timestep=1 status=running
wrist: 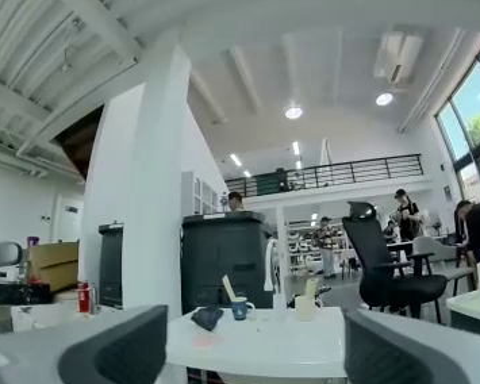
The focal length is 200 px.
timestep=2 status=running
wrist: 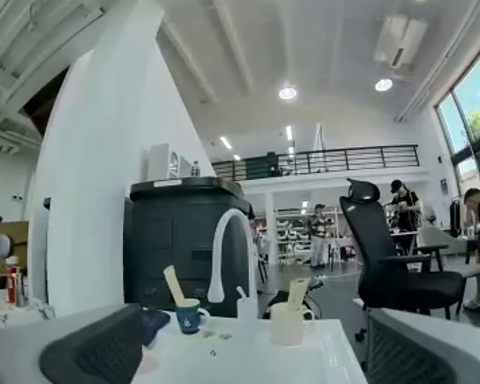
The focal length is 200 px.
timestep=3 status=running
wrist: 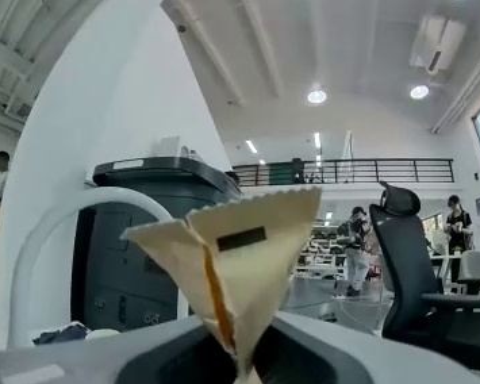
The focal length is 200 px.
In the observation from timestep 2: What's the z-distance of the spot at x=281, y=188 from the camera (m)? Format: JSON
{"value_m": 5.78}

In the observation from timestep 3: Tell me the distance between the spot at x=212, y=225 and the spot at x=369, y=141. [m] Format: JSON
{"value_m": 6.29}

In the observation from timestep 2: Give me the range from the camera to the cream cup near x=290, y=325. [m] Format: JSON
{"value_m": 0.43}

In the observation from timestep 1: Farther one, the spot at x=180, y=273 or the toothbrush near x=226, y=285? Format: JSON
{"value": "spot at x=180, y=273"}

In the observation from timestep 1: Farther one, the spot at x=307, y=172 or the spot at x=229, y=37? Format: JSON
{"value": "spot at x=307, y=172"}

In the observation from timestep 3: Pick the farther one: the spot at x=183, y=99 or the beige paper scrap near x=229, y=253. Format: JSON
{"value": "spot at x=183, y=99"}

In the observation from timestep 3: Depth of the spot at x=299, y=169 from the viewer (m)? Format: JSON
{"value_m": 5.76}

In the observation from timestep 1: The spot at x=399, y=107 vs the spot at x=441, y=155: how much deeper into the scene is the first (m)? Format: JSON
{"value_m": 1.07}

